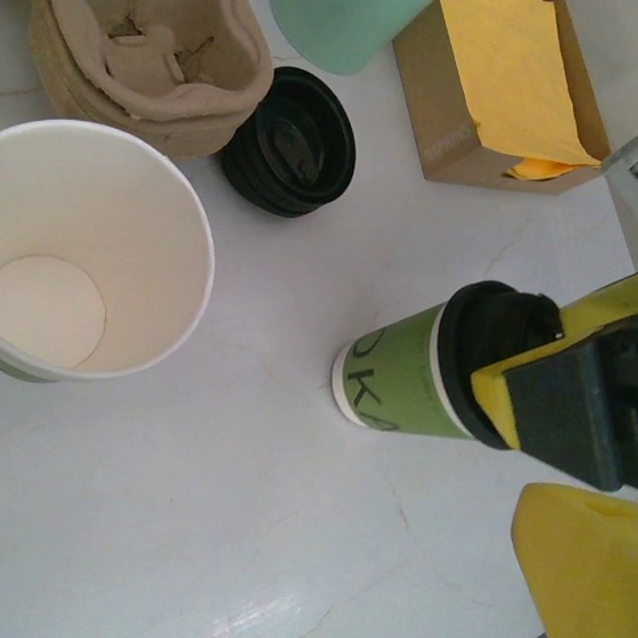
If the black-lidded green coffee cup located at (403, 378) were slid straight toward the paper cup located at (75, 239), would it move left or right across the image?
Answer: Left.
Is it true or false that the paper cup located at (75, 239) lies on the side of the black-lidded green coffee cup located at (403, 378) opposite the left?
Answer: False.
